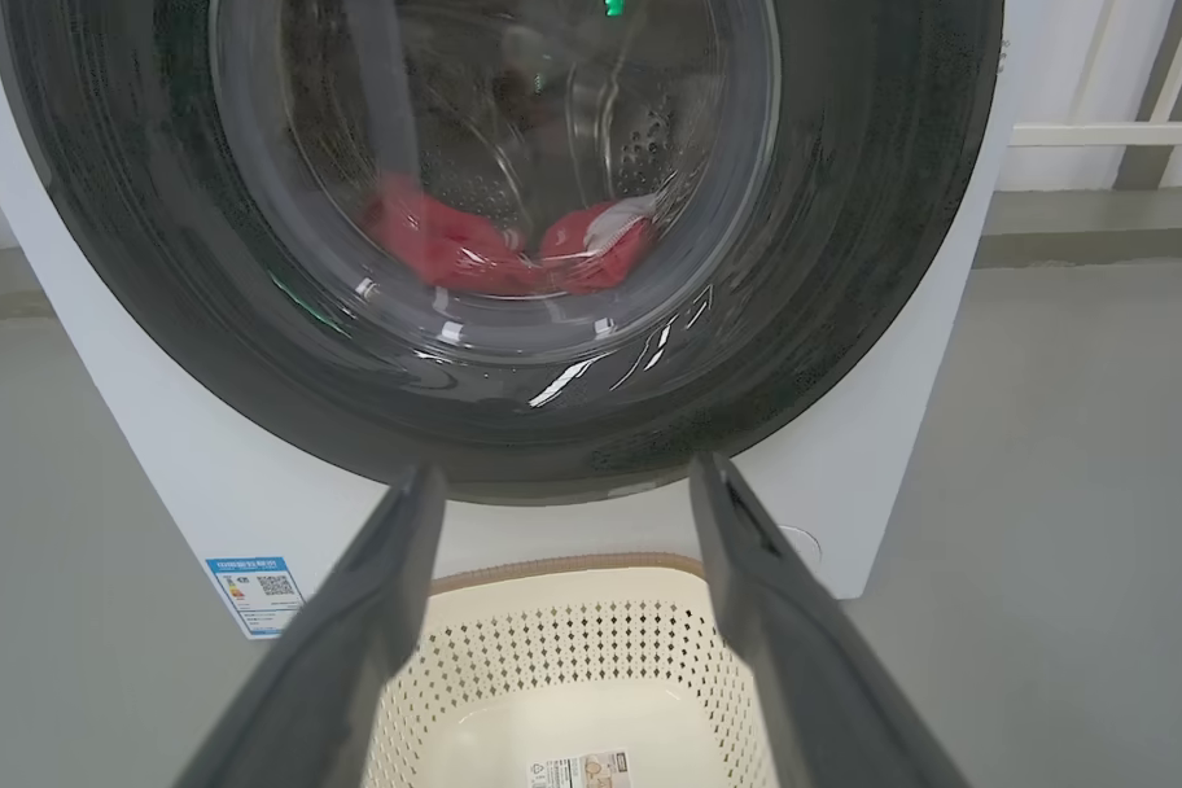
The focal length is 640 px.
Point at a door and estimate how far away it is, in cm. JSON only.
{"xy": [858, 297], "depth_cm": 35.3}
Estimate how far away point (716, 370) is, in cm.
38.2
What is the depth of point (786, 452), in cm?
47.7
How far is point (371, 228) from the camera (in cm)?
45.5
